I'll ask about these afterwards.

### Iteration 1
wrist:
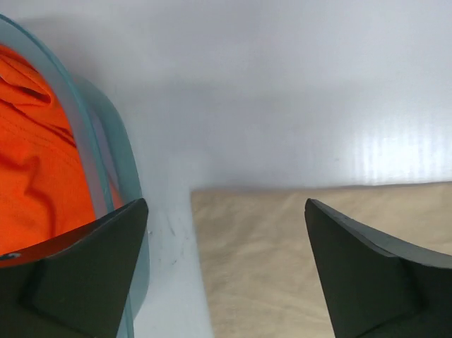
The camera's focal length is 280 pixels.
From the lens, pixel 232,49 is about 6.5 inches away.
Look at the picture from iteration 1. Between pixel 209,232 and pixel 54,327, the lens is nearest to pixel 54,327.
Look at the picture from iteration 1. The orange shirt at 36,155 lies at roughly 8.7 inches from the camera.

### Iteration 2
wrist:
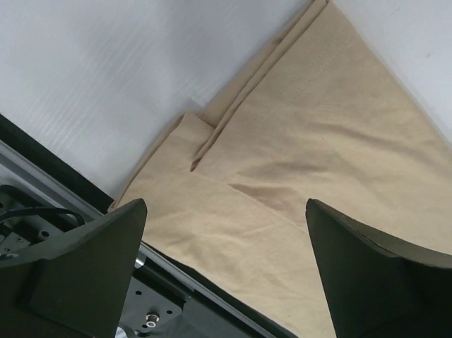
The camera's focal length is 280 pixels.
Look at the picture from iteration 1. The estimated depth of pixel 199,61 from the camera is 6.8 inches.
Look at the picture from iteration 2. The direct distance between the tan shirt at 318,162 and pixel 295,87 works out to 2.3 inches.
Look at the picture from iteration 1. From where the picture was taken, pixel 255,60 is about 6.5 inches away.
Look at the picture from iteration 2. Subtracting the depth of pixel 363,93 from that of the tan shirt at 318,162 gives 1.0 inches.
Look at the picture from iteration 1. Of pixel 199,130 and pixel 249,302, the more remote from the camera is pixel 249,302.
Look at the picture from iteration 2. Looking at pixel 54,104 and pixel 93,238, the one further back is pixel 54,104.
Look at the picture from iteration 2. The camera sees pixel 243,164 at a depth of 7.9 inches.
